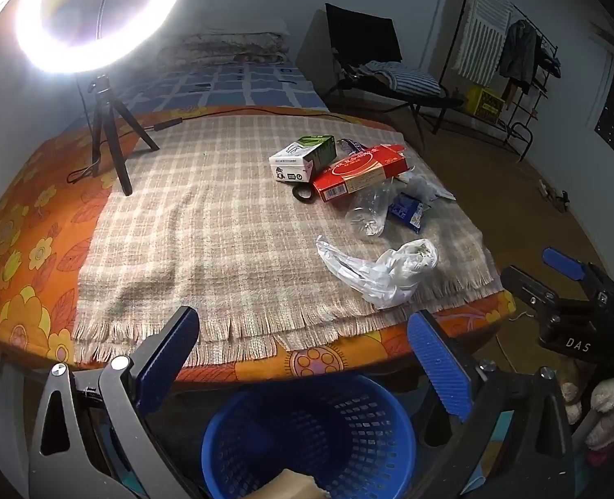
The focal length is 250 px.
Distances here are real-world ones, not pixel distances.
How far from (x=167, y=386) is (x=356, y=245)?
0.969 feet

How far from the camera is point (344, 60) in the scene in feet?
3.93

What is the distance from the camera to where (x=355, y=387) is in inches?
11.70

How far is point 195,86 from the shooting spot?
0.76m

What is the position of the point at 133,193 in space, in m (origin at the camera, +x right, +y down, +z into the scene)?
(-0.280, -0.087, 0.329)

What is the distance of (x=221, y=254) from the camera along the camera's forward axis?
0.29 m

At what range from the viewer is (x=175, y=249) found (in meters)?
0.28

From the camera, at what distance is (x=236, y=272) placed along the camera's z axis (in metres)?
0.28

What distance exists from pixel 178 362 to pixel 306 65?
2.02 meters

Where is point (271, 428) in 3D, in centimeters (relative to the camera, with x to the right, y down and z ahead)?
(-6.2, 32.3, 36.8)

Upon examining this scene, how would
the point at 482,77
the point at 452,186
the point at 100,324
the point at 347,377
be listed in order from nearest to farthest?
the point at 100,324 → the point at 347,377 → the point at 452,186 → the point at 482,77

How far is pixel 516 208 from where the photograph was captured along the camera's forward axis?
120.0cm

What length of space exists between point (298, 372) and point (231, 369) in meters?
0.07

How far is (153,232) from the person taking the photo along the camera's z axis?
28.9 centimetres

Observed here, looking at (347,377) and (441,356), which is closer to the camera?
(441,356)

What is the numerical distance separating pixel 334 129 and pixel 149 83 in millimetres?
939

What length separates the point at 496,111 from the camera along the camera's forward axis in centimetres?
148.5

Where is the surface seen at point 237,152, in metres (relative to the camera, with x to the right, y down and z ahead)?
(-0.129, -0.178, 0.430)

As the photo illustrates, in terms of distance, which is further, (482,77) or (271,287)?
(482,77)

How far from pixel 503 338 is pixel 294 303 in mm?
809

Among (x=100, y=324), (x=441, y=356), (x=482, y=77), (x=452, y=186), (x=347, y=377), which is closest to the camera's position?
(x=441, y=356)

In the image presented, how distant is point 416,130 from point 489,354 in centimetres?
155.8

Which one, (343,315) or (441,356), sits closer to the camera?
(441,356)
